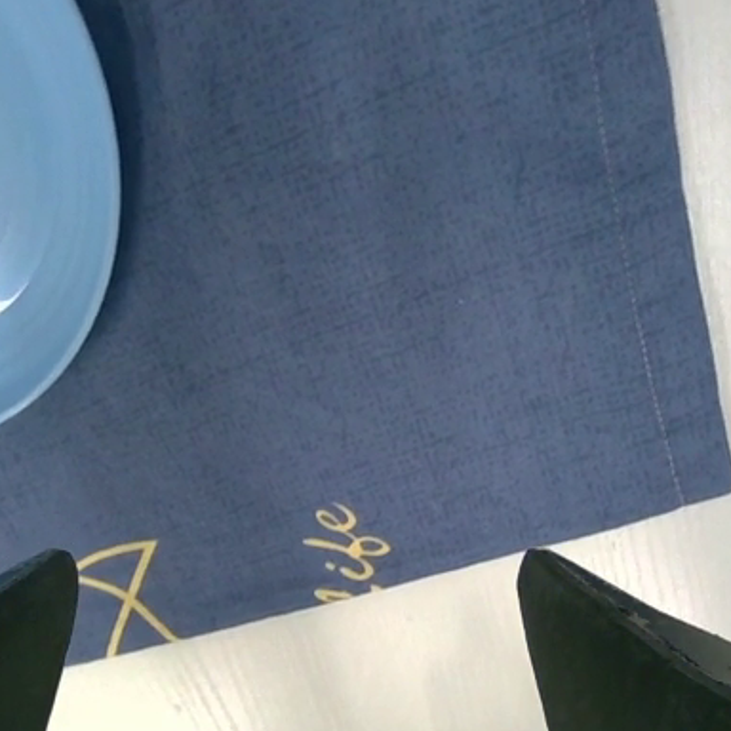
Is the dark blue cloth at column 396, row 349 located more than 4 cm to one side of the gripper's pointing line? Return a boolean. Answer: True
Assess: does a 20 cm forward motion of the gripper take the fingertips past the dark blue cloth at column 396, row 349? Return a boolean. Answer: True
